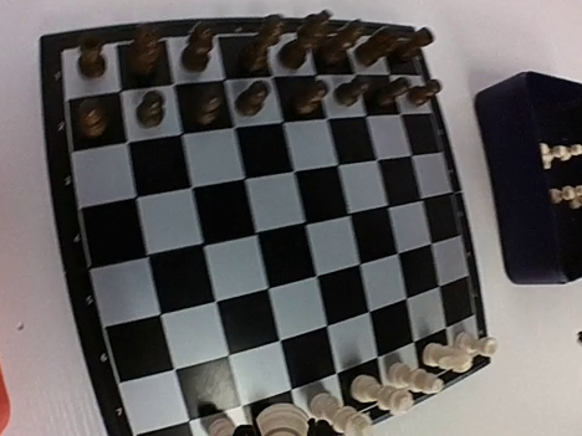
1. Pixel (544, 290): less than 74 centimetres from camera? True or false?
True.
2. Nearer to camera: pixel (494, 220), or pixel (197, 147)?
It looks like pixel (197, 147) is nearer.
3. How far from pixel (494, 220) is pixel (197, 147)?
Looks like 26.0 centimetres.
